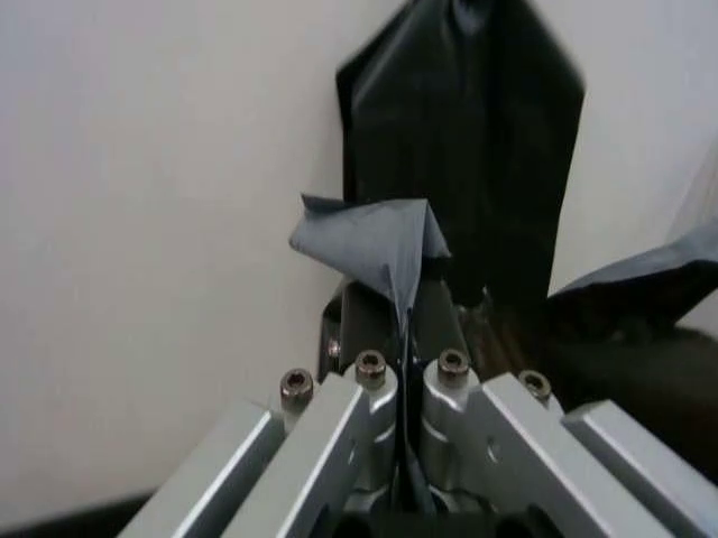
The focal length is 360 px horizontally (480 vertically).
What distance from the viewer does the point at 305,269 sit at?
46.8cm

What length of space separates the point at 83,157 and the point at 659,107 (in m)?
0.766

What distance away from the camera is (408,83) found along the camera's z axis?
409 millimetres

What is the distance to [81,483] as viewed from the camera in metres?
0.461

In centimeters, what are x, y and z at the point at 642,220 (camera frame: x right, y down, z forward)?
(47.4, -6.5, 60.1)

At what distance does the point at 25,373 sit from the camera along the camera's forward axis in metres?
0.409

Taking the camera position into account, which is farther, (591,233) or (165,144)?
(591,233)

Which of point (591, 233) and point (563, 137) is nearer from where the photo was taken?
point (563, 137)

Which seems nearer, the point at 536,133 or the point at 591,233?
the point at 536,133

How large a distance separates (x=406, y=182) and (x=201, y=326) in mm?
284

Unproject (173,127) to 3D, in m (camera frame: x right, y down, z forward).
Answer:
(-0.194, -0.116, 0.386)

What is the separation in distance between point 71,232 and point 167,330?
125mm

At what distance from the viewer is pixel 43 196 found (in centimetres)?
37.0

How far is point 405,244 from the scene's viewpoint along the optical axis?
0.368 ft

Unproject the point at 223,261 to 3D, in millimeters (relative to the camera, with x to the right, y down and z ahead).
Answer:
(-158, -9, 437)

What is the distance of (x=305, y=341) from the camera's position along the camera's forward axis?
495 mm

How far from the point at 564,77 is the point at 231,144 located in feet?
1.307

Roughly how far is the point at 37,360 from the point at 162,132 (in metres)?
0.241

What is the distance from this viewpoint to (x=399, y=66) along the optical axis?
399 millimetres

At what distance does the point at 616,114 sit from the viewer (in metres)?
0.533

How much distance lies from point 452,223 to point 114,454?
1.595 ft
